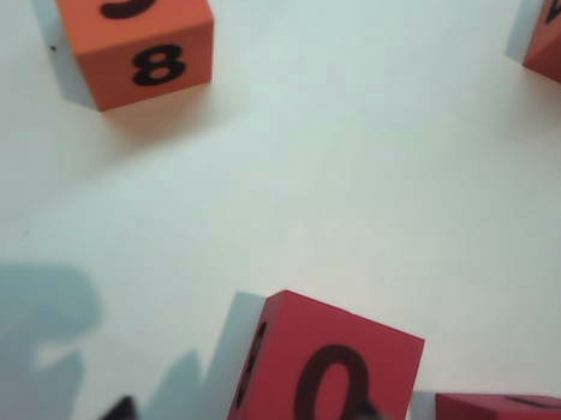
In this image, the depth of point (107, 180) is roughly 229 millimeters.
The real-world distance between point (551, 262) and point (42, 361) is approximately 220 millimeters.
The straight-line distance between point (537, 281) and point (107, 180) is 194 millimeters.
